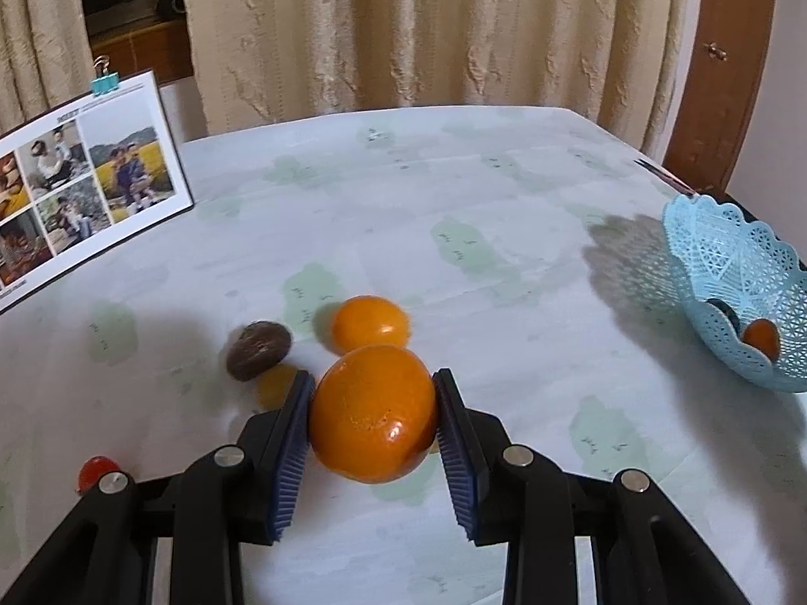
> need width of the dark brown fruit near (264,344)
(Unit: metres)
0.025
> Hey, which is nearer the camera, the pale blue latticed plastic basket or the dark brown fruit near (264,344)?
dark brown fruit
